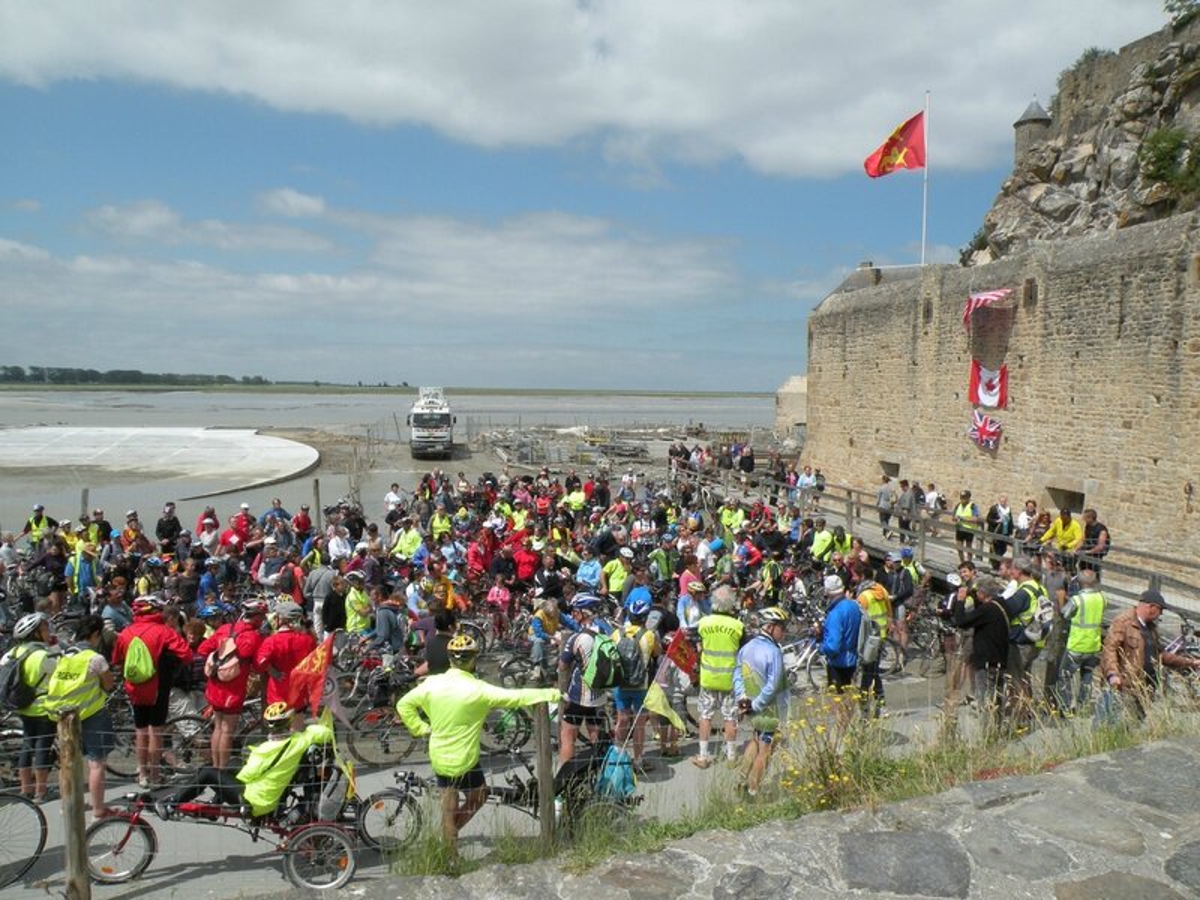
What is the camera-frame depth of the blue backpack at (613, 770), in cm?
510.9
